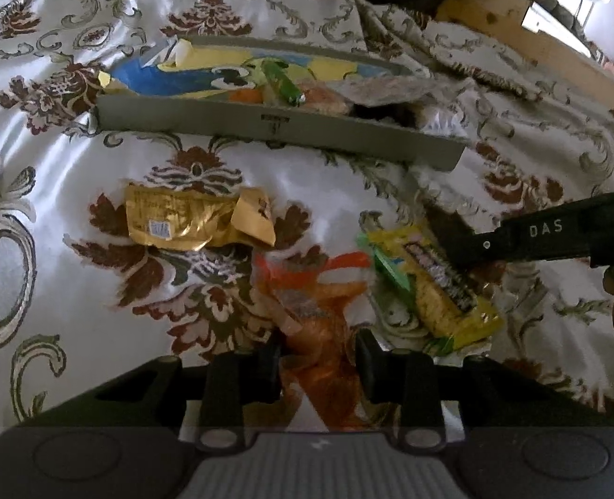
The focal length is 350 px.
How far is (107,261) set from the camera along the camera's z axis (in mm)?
171

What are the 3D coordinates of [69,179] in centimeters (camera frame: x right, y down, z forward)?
(-16.6, -4.9, 19.8)

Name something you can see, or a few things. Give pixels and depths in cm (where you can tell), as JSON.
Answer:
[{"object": "shallow grey tray", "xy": [271, 127], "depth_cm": 28.9}, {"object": "yellow snack packet", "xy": [444, 308], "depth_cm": 20.0}, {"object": "gold packet", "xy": [177, 223], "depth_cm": 20.3}, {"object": "crumpled orange snack packet", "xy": [313, 303]}]

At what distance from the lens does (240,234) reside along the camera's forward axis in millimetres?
210

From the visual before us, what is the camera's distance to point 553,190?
355 mm

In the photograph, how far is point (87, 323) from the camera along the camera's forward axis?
141 mm

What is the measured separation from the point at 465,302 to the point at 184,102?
26.6 centimetres

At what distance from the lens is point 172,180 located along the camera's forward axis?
9.63 inches

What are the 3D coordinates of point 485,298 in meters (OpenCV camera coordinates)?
(0.122, 0.034, 0.215)

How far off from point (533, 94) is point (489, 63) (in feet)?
0.495

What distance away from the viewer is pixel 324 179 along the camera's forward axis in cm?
29.1

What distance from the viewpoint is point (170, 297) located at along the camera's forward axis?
0.169 metres

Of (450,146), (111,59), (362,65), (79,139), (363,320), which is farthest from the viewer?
(362,65)

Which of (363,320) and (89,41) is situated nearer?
(363,320)

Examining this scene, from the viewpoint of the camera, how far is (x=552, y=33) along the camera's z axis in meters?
0.548

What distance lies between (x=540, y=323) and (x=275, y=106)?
270 millimetres

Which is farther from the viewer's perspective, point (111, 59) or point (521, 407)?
point (111, 59)

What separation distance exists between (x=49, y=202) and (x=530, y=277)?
1.148 ft
